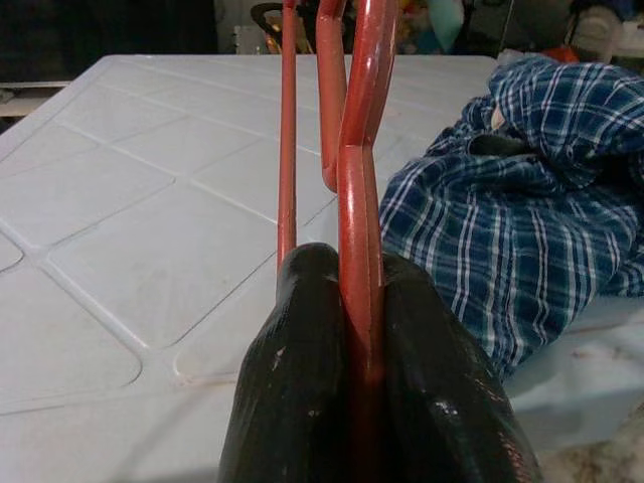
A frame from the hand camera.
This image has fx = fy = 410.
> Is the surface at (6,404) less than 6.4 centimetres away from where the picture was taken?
No
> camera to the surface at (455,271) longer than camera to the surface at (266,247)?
No
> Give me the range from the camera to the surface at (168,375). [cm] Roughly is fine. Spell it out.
Seventeen centimetres
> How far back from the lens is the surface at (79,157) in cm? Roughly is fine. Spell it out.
Thirty-six centimetres
